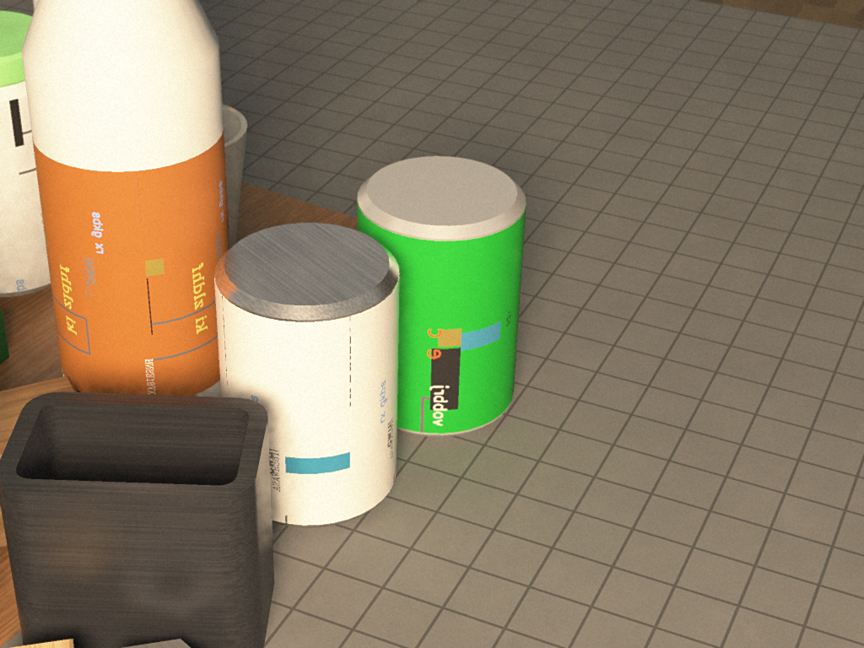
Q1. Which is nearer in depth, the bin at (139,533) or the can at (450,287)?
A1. The bin

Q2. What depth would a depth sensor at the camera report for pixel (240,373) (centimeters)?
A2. 60.2 centimeters

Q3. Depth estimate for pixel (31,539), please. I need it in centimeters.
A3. 53.6 centimeters

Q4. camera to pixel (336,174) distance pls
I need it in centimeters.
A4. 91.4 centimeters

